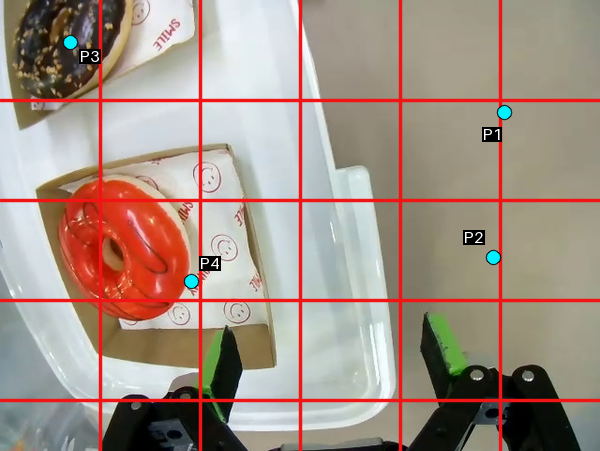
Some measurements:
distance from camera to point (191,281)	21.2 cm
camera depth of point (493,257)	19.4 cm
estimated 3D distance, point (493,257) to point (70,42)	28.0 cm
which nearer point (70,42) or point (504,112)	point (70,42)
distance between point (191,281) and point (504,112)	22.0 cm
